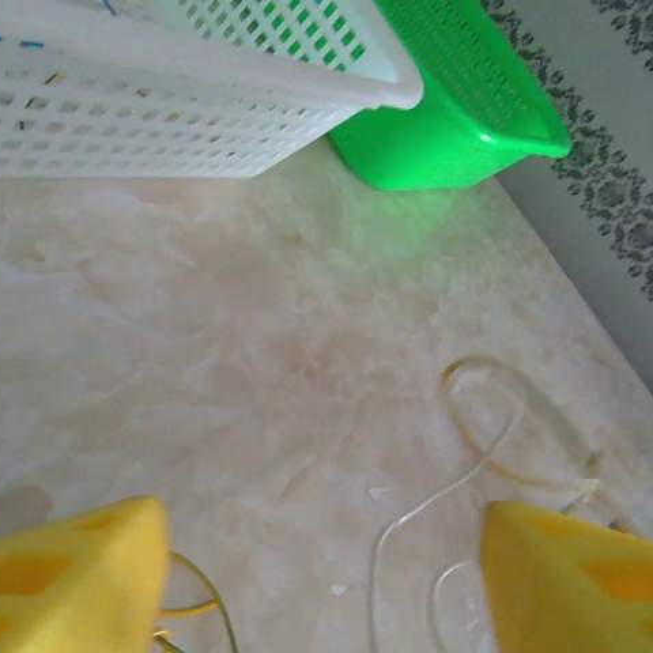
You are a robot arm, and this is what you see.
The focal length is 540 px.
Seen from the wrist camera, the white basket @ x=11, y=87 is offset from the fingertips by 9 cm left.
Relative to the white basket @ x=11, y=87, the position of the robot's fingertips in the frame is lower.
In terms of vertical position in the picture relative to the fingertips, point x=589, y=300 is further up.
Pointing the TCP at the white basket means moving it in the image up.
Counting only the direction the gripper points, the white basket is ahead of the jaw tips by 10 cm.
